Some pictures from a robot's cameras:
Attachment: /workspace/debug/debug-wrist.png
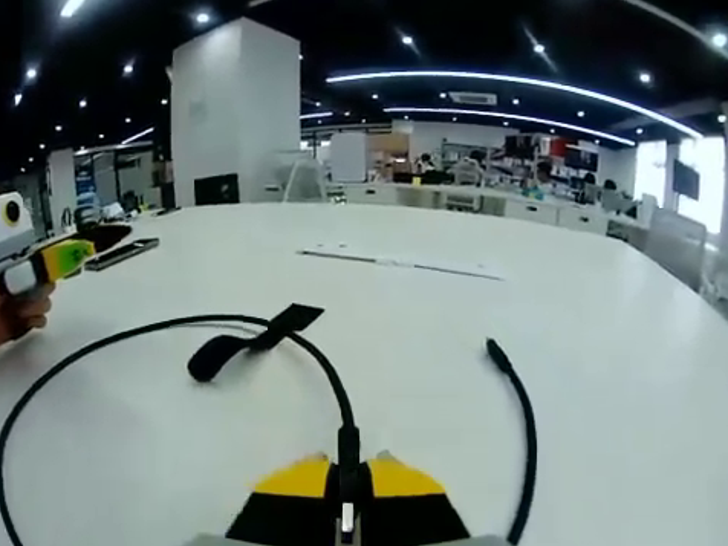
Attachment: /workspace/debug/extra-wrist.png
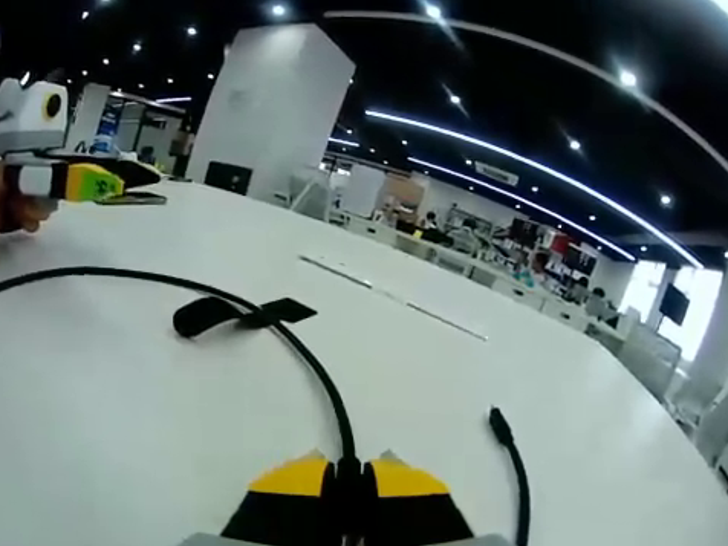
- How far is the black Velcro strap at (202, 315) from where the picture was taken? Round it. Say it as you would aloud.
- Seventeen centimetres
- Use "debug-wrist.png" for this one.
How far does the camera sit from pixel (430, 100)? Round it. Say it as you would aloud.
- Five hundred sixteen centimetres
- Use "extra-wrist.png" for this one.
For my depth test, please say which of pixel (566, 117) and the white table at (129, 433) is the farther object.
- Pixel (566, 117)
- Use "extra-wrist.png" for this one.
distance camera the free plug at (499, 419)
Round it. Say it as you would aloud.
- Eighteen centimetres
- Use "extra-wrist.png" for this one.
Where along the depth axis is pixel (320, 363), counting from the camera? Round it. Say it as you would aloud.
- Twenty centimetres
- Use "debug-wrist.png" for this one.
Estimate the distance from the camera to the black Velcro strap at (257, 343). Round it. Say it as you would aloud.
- Twenty-two centimetres
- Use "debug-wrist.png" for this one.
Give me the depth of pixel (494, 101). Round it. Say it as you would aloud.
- Four hundred eighty-nine centimetres
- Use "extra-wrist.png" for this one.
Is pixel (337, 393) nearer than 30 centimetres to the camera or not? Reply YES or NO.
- YES
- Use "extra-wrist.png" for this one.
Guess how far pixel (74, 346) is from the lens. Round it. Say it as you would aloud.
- Eleven centimetres
